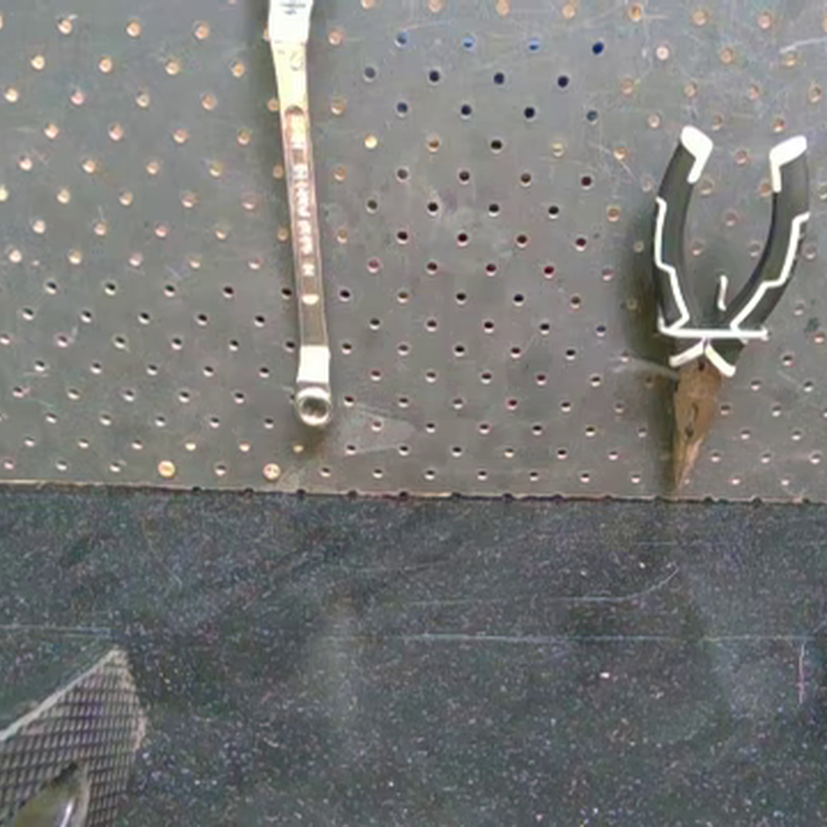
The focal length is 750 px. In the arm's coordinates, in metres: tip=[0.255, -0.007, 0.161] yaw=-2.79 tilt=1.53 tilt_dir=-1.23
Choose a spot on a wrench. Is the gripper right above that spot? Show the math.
Wrench: at (299, 219)
Where the gripper would land: below the image
Offset right in the image ~ -0.088 m
Offset up in the image ~ 0.238 m
Image right, in the arm's axes = (cos(yaw), sin(yaw)) = (cos(-2.79), sin(-2.79)) = (-0.939, -0.344)
Image up, in the arm's axes = (-sin(yaw), cos(yaw)) = (0.344, -0.939)
Move = offset right * image right + offset up * image up = -0.088 * (-0.939, -0.344) + 0.238 * (0.344, -0.939) = (0.165, -0.193) m
New position = tip + move = (0.255, -0.007) + (0.165, -0.193) = (0.420, -0.200) m
Distance to move = sqrt(0.165**2 + (-0.193)**2) = 0.254 m
Lined up (within 0.02 m)? 0.254 >= 0.02, so no
